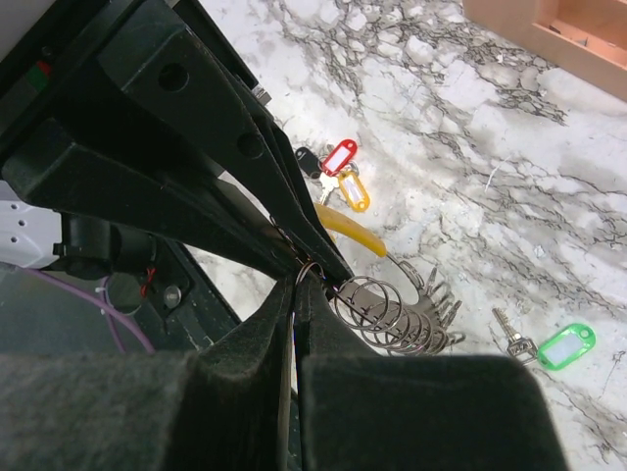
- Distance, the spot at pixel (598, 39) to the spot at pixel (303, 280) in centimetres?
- approximately 36.2cm
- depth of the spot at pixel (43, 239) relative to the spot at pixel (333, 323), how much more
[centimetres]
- approximately 29.5cm
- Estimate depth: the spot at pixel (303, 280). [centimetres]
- approximately 14.0cm
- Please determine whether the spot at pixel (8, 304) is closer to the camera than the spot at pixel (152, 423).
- no
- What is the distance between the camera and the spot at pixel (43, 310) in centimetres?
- approximately 64.8cm
